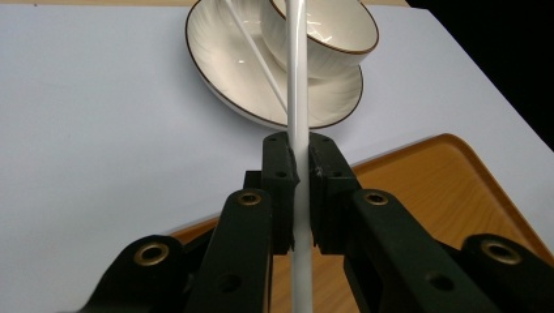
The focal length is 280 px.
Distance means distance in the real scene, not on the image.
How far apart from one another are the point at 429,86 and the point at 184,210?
0.370m

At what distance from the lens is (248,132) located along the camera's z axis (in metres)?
0.252

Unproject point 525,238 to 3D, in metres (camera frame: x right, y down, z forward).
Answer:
(0.277, 0.091, 0.313)

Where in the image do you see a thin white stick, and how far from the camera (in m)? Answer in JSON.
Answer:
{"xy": [298, 98], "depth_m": 0.102}

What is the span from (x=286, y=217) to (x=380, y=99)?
0.988 ft

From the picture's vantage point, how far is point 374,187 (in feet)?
0.888

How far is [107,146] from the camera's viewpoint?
20.3 cm

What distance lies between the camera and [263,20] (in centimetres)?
25.4

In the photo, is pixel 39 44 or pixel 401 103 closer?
pixel 39 44

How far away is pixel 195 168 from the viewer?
21.8 cm

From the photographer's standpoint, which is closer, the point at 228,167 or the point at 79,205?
the point at 79,205

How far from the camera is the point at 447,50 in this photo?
47.5 cm

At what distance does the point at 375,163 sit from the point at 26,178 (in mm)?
273

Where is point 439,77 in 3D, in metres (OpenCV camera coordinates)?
(0.243, -0.119, 0.422)

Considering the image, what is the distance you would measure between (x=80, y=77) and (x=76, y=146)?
0.204 ft

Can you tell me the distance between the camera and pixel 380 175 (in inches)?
11.09

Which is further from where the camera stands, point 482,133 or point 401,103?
point 482,133

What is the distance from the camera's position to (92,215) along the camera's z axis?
17.9 centimetres
